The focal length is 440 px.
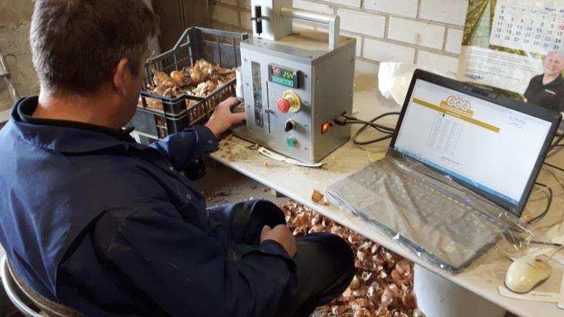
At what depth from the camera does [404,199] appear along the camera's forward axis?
1.13 metres

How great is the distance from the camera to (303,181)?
49.8 inches

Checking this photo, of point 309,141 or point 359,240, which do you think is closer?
point 309,141

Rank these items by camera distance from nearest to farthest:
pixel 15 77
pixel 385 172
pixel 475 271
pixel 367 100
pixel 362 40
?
1. pixel 475 271
2. pixel 385 172
3. pixel 367 100
4. pixel 362 40
5. pixel 15 77

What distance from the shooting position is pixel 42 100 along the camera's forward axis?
35.6 inches

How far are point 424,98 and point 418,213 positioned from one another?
33cm

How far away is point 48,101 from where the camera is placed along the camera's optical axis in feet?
2.93

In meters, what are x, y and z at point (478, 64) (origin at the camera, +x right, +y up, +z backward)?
(0.72, 0.34, -1.61)

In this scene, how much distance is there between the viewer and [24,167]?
82 centimetres

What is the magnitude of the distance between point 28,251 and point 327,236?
2.76 ft

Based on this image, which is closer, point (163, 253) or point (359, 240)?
point (163, 253)

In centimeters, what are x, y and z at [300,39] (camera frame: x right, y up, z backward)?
(6, 36, -133)

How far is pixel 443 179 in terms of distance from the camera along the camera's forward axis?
1190 millimetres

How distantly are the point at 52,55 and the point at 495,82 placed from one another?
1424 millimetres

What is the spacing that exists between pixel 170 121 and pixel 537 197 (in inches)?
43.3

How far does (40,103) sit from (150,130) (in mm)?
650

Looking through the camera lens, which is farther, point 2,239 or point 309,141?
point 309,141

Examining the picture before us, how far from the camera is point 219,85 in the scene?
67.4 inches

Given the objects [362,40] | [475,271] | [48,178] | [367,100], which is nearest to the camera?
[48,178]

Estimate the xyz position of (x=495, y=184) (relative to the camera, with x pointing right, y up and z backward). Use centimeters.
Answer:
(53, -6, -110)

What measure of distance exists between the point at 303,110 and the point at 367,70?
40.4 inches

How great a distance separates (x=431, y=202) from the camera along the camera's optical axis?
3.68 ft

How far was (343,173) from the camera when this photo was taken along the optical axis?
1.28m
